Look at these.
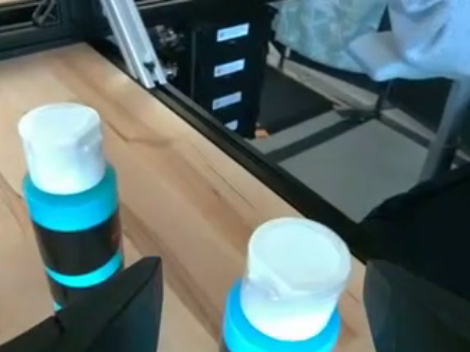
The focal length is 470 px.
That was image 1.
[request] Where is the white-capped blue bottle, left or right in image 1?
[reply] left
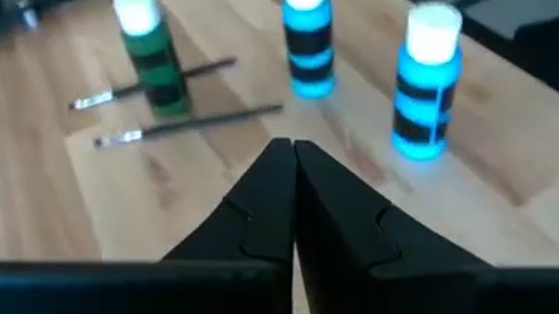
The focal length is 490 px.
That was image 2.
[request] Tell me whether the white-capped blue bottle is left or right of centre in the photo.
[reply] right
